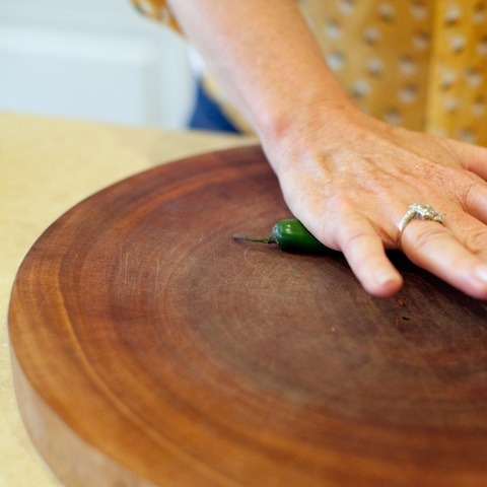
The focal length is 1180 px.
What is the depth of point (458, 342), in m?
0.572
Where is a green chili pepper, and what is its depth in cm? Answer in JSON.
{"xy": [289, 237], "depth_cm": 63.4}
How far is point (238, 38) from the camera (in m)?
0.729
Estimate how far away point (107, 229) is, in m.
0.641
